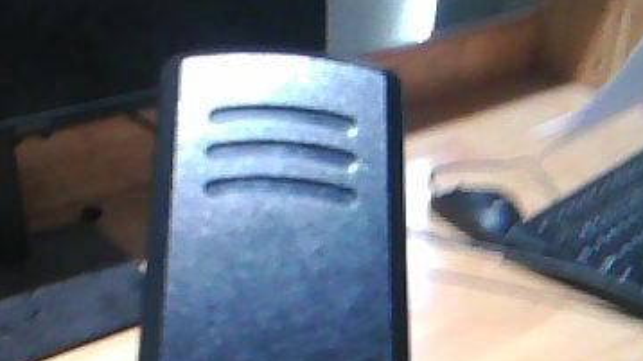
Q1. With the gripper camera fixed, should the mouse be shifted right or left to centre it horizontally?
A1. Left

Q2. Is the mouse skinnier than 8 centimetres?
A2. Yep

